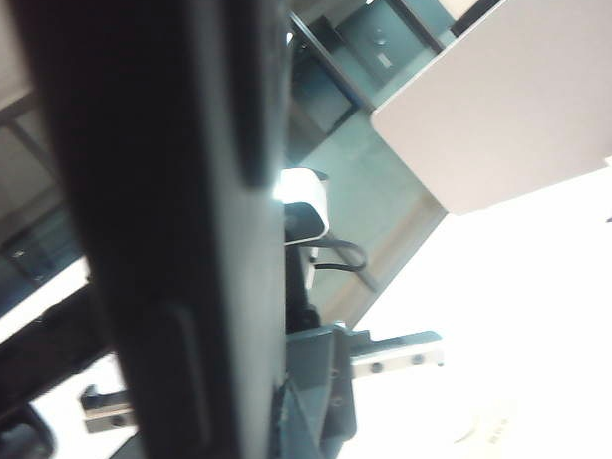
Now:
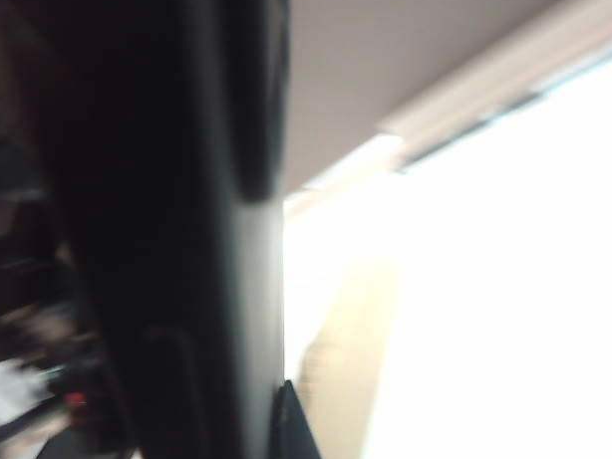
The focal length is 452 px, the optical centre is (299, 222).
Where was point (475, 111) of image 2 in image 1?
out of view
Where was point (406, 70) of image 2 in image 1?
out of view
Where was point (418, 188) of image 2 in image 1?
out of view
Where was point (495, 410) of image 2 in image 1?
out of view
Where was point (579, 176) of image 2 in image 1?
out of view
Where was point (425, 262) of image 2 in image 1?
out of view
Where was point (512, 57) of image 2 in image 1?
out of view
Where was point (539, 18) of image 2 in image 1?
out of view
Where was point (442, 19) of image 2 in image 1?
out of view
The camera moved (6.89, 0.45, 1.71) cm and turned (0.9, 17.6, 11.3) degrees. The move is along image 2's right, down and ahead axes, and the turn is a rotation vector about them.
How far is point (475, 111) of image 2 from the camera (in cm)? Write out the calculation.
Match in image 1: out of view, so can't triangulate
Depth by eye ≈ 70.6 cm
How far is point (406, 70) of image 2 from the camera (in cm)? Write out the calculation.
Match in image 1: out of view, so can't triangulate
Depth by eye ≈ 74.0 cm
